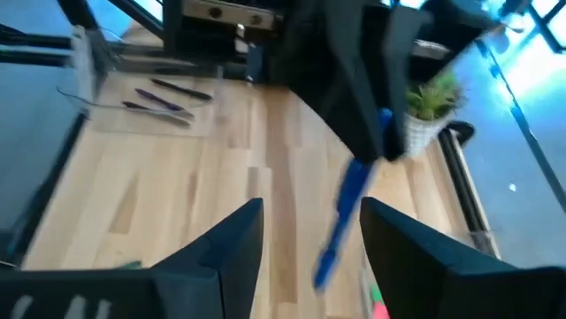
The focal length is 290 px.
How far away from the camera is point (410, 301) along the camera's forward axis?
72 millimetres

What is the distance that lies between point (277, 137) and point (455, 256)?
528mm

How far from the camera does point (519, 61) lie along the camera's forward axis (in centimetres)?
254.0

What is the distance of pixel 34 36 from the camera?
618 millimetres

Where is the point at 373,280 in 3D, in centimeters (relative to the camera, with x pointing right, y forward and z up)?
(13.8, 46.5, -19.3)

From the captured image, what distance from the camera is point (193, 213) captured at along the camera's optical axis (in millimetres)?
483

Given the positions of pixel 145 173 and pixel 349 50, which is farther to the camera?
pixel 145 173

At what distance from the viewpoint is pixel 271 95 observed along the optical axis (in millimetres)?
641

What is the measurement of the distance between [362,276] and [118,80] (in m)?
0.62

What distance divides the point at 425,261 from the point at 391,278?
0.02 m

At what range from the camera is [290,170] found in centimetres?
54.9

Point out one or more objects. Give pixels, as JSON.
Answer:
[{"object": "blue stick", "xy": [352, 206]}]

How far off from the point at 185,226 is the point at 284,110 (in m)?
0.31

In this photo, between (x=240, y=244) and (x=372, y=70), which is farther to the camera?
(x=372, y=70)

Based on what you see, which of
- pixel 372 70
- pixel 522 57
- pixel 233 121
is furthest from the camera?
pixel 522 57

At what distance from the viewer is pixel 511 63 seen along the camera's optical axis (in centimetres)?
251.2

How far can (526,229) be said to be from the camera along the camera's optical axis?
1.69 metres

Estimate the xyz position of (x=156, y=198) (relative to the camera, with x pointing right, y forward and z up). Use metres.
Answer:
(-0.226, 0.488, -0.063)
